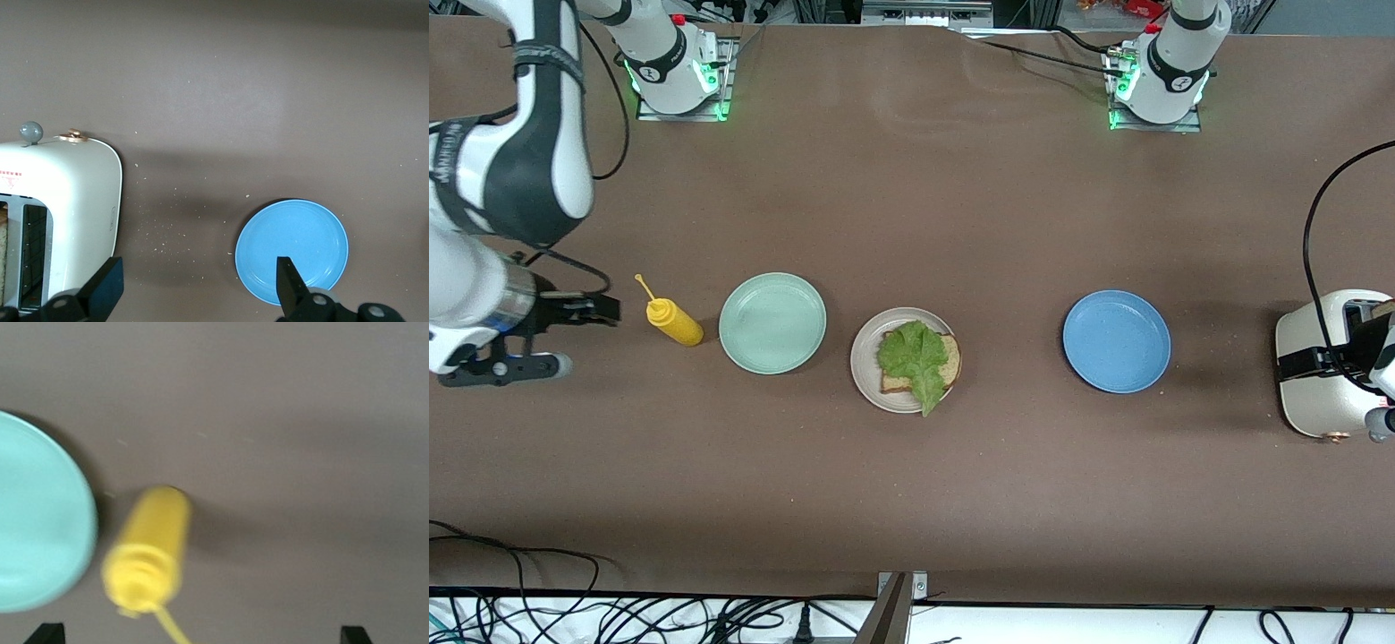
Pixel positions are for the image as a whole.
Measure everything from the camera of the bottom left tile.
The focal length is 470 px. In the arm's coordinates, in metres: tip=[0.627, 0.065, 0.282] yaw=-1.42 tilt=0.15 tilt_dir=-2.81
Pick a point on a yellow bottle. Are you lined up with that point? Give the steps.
Yellow bottle: pixel (148, 547)
Going straight down, the gripper lands at: (215, 452)
Error right in the image ~ -0.044 m
Error up in the image ~ -0.034 m
Image right, in the arm's axes = (cos(yaw), sin(yaw)) = (cos(-1.42), sin(-1.42)) = (0.150, -0.989)
Image up, in the arm's axes = (-sin(yaw), cos(yaw)) = (0.989, 0.150)
Move = error right * image right + error up * image up = -0.044 * (0.150, -0.989) + (-0.034) * (0.989, 0.150) = (-0.040, 0.038) m
Target = tip + move = (0.627, 0.065) + (-0.040, 0.038) = (0.587, 0.103) m
Distance to move = sqrt((-0.040)**2 + 0.038**2) = 0.055 m
Lined up (within 0.02 m)? 0.055 >= 0.02, so no
